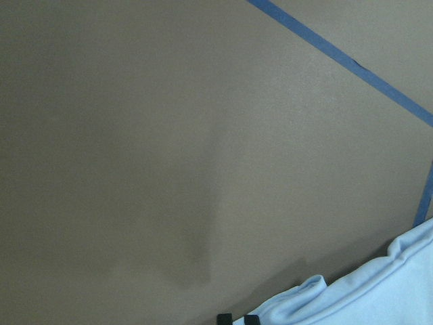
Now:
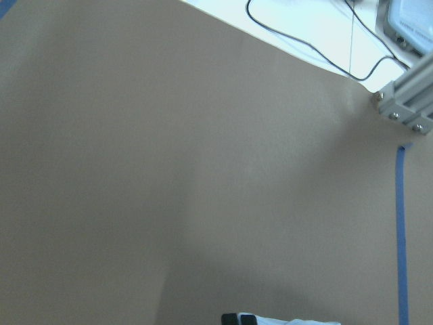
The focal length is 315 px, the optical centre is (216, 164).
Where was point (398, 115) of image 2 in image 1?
out of view
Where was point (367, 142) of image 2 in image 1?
out of view
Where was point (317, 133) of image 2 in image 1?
out of view
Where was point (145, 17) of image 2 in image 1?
out of view
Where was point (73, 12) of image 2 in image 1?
out of view
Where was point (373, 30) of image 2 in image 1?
out of view
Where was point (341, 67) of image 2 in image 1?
out of view
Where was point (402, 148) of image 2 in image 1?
out of view
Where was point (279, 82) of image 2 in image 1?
out of view
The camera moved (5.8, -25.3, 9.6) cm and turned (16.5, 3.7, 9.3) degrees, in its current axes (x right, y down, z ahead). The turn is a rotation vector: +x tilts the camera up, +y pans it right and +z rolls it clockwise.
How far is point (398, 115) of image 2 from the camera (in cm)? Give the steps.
In image 1: out of view, so can't triangulate
Depth ≈ 34.1 cm
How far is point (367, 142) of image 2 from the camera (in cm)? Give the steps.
In image 1: out of view, so can't triangulate
Depth ≈ 33.1 cm
